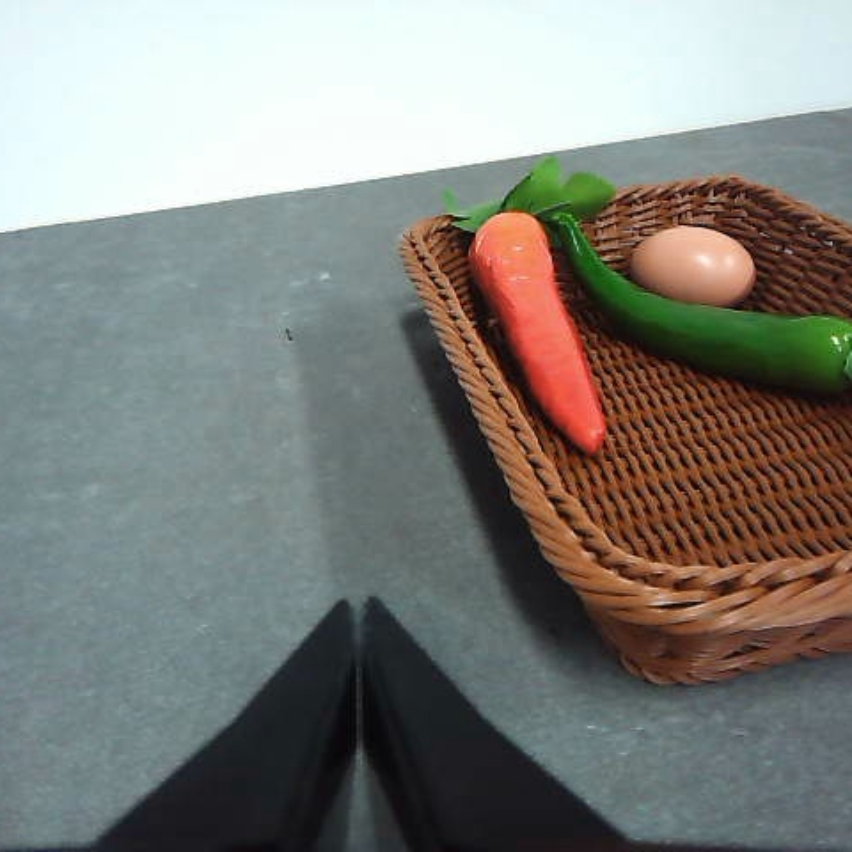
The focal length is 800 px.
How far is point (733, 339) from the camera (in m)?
0.350
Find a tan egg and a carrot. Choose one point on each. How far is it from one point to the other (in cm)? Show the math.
Tan egg: pixel (691, 265), depth ≈ 39.4 cm
Carrot: pixel (510, 256), depth ≈ 38.3 cm
Difference in the image plane ≈ 9.0 cm
Depth difference = 39.4 - 38.3 = 1.1 cm
Straight-line distance = √(difference in the image plane² + depth difference²) = √(9.0² + 1.1²) = 9.1 cm
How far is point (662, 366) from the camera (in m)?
0.380
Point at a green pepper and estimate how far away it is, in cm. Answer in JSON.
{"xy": [820, 354], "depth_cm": 32.3}
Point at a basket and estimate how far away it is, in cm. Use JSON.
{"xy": [733, 533], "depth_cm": 28.5}
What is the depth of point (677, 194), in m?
0.435
